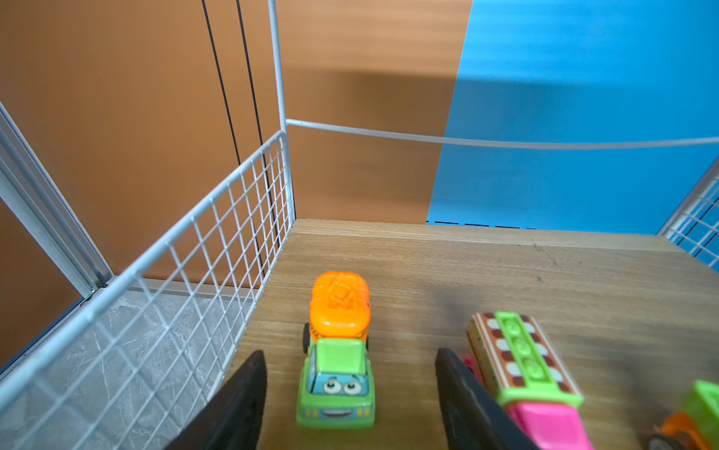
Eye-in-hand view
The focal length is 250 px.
> Distance of the green-and-orange mixer truck located at (x=336, y=366) from the lens, in cm? Answer in JSON.
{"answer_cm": 9.0}
